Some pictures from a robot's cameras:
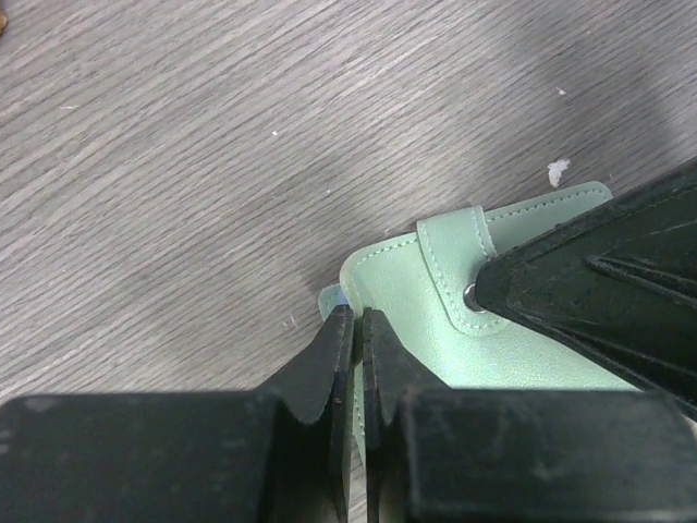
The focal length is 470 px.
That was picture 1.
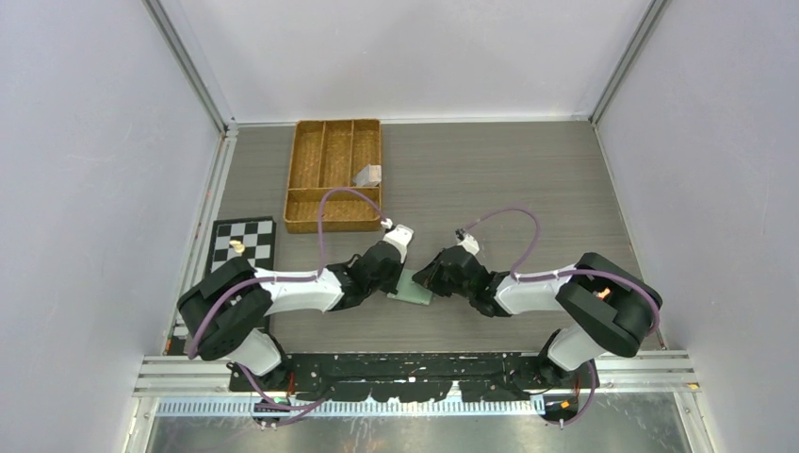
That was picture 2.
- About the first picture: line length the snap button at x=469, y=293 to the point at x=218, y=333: 3.3 in.
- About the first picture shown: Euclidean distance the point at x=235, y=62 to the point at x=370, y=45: 1.8 in.
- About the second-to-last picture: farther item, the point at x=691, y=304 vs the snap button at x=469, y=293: The snap button at x=469, y=293.
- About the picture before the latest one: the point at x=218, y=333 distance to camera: 6.3 in.
